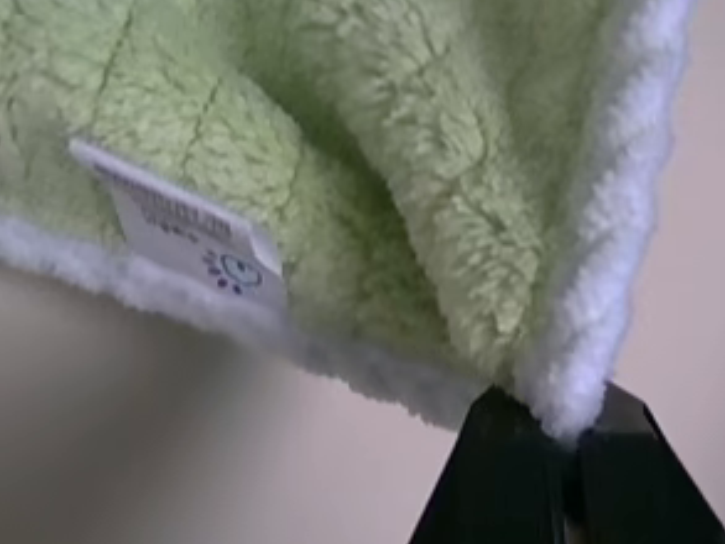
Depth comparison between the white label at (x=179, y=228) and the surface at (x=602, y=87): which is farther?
The white label at (x=179, y=228).
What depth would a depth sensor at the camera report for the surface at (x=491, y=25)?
15.2 cm.
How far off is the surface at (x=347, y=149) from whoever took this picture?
16.4 cm.
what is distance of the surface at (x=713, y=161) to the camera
22.5 cm.
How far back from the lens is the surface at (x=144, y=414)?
17.7 cm.
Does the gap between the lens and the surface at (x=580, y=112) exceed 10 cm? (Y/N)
Y.
